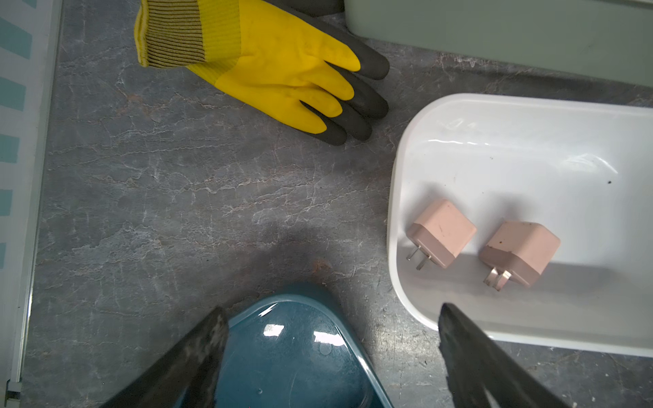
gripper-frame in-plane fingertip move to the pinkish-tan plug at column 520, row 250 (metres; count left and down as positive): (-0.155, 0.029)
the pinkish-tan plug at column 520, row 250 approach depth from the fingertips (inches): 3.3
